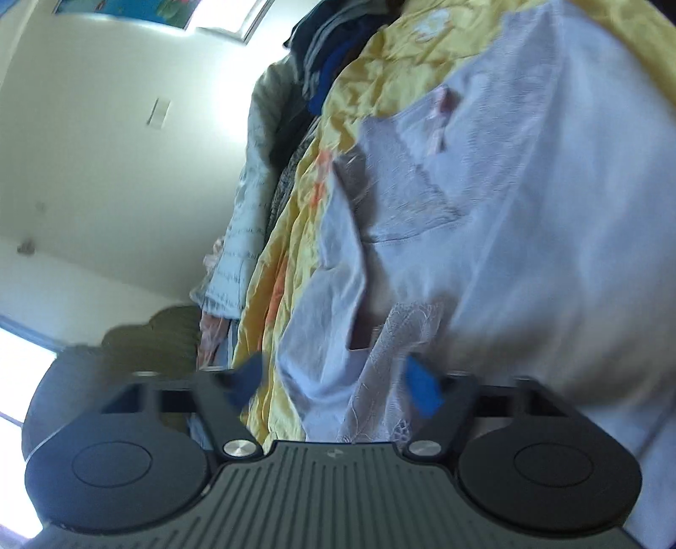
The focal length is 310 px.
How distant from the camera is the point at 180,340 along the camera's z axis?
170.4 centimetres

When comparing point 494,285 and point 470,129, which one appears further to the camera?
point 470,129

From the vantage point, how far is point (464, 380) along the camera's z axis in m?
0.084

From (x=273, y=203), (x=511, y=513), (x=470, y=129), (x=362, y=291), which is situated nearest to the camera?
(x=511, y=513)

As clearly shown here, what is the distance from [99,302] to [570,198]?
222.5cm

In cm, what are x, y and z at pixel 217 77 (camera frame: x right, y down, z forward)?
(-67.5, -121.5, 149.2)

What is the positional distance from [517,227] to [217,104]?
6.340 feet

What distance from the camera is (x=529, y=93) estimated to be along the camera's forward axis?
0.428ft

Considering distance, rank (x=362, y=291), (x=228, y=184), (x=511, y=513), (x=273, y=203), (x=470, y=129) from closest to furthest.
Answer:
1. (x=511, y=513)
2. (x=470, y=129)
3. (x=362, y=291)
4. (x=273, y=203)
5. (x=228, y=184)

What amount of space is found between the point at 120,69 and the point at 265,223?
166.4 cm

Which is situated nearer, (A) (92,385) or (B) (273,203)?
(B) (273,203)

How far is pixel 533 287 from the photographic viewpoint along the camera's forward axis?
119mm

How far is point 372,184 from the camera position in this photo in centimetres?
27.1

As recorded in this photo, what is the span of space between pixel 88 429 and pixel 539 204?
183 millimetres

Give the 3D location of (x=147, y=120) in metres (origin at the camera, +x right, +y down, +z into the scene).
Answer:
(-1.114, -0.984, 1.489)

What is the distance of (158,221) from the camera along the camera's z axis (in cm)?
180.2

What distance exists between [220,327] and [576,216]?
1.048 metres

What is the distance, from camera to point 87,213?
161.2cm

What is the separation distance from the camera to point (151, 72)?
4.422 feet

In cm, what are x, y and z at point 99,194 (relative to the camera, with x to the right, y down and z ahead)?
(-151.3, -57.4, 159.0)

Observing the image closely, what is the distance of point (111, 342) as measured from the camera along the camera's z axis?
1.385 m

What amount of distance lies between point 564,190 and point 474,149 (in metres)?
0.074

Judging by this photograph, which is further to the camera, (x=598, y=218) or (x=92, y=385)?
(x=92, y=385)
